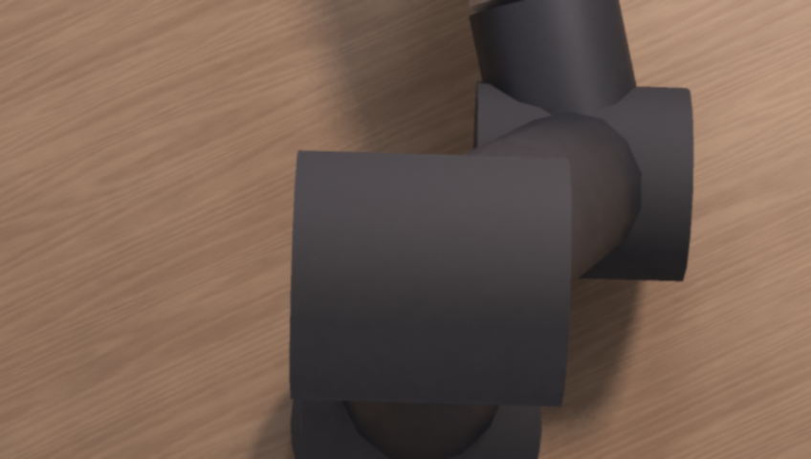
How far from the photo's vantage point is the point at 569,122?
1.235m

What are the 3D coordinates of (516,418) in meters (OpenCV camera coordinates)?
(0.037, 0.063, 1.149)

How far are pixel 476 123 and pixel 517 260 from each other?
0.309 meters

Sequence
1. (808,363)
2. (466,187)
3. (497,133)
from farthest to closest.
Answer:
1. (808,363)
2. (497,133)
3. (466,187)

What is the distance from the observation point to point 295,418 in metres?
1.316

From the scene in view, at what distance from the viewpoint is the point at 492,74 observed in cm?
128.5

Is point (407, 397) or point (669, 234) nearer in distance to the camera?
point (407, 397)

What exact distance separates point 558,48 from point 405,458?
0.646 feet

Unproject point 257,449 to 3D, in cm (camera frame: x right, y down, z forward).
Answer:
(-5.8, 8.7, 134.8)

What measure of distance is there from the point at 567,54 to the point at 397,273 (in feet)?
1.013

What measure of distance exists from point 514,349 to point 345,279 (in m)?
0.053

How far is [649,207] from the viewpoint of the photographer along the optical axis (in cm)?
126.4

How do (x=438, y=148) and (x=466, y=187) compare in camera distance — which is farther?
(x=438, y=148)

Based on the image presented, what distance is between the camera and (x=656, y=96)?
1.282 metres

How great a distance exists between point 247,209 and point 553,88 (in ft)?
0.508

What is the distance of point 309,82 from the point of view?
1367 mm

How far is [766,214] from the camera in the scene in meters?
1.362

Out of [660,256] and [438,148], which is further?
[438,148]

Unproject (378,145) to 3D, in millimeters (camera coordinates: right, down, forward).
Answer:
(-11, -33, 1364)

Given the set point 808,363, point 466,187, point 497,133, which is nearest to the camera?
point 466,187

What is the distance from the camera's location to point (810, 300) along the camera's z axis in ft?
4.453

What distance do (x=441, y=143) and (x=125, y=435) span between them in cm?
17.1

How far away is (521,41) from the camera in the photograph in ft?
4.177
